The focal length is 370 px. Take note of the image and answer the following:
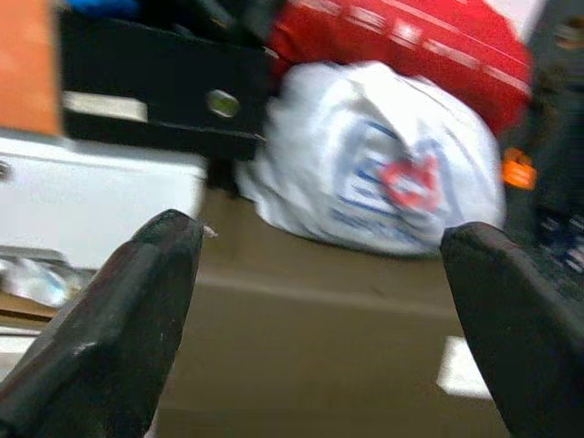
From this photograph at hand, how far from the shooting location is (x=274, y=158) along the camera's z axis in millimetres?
453

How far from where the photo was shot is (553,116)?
2.685ft

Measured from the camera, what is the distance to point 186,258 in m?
0.084

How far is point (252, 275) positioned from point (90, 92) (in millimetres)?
242

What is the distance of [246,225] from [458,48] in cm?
34.4

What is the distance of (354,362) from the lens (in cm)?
33.7

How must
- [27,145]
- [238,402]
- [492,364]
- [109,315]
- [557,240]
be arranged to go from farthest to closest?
[557,240], [27,145], [238,402], [492,364], [109,315]

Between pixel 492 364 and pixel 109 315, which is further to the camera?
pixel 492 364

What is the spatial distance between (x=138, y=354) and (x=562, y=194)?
1025mm

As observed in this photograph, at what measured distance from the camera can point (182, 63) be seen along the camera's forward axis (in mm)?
362

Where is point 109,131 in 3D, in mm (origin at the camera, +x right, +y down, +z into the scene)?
(-190, -89, 386)

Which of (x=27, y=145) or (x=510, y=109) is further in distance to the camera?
(x=510, y=109)

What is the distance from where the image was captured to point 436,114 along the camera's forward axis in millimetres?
435

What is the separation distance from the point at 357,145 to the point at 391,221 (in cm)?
9.4

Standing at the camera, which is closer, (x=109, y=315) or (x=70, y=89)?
(x=109, y=315)

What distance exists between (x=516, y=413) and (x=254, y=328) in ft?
0.859

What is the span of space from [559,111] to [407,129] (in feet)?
2.129

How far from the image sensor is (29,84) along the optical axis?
357mm

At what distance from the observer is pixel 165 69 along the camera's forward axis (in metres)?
0.363

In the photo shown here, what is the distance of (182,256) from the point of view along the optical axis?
0.081m

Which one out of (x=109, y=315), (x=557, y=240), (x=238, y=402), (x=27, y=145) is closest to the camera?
(x=109, y=315)

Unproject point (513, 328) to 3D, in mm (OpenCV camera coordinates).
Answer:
(43, 21, 71)

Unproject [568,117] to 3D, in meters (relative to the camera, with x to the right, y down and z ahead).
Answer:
(0.624, -0.225, 0.829)
